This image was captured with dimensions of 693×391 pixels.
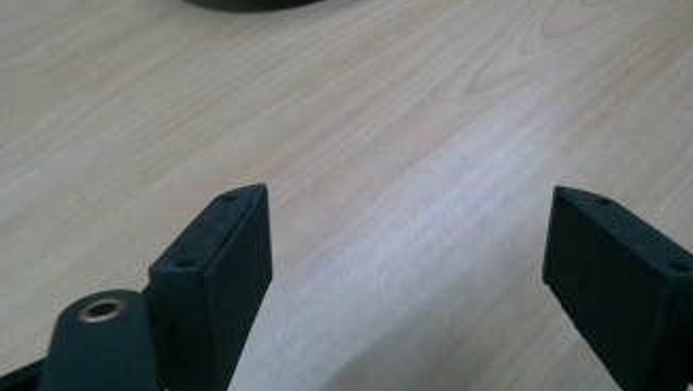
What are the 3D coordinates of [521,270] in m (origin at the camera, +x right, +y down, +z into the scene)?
(0.052, 0.022, 0.134)

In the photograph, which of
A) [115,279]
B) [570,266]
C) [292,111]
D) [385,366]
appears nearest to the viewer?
[570,266]

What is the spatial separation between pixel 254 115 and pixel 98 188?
0.065m

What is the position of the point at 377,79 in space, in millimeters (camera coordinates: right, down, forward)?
(13, -49, 193)

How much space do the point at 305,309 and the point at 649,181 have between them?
11.7cm

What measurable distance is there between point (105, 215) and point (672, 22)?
238 mm

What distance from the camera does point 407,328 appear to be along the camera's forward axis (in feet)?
0.424

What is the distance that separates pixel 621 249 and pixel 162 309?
0.239 feet

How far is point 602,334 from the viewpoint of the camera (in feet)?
0.258

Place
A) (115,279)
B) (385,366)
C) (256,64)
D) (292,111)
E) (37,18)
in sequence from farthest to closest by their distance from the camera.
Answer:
(37,18), (256,64), (292,111), (115,279), (385,366)

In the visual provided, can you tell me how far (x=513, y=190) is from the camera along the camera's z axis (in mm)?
150

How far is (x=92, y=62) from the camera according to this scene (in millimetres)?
229

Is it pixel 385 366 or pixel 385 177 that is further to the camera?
pixel 385 177

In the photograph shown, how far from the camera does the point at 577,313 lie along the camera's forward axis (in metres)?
0.087

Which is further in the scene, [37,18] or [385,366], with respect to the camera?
[37,18]

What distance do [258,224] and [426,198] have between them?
0.075 meters

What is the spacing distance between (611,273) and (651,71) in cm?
13.5

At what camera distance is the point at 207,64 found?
215 millimetres

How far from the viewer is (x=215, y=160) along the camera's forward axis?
178 mm

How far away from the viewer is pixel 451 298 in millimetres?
132

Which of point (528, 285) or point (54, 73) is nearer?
point (528, 285)

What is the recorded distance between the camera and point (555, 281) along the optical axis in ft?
0.310

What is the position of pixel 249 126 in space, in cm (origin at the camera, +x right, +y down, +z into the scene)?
(-3.8, -2.8, 18.7)
